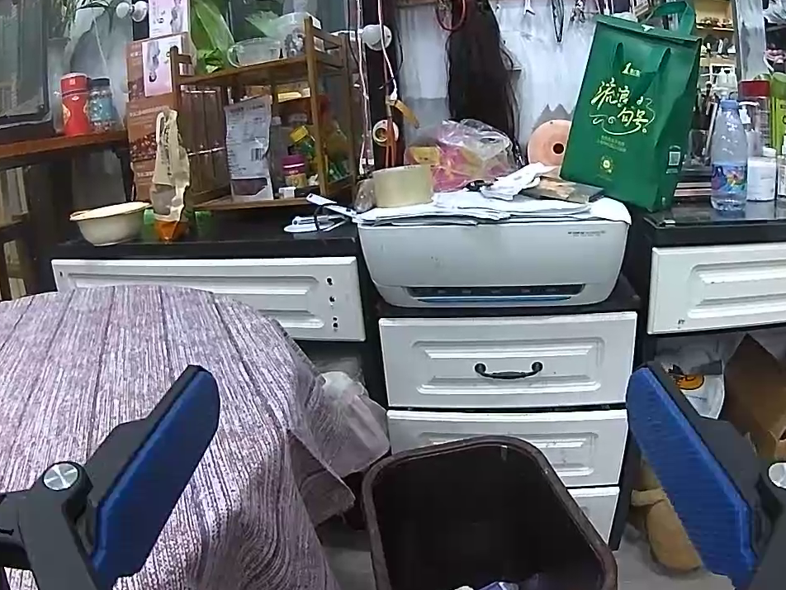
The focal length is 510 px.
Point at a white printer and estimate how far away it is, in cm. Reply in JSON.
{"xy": [563, 257], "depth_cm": 72.5}
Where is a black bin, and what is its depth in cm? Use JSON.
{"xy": [475, 511], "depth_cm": 58.1}
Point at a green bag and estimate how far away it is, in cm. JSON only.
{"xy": [632, 119], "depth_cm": 77.9}
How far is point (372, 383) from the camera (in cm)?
87.9
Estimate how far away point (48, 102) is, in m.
1.060
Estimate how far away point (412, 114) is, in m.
1.073
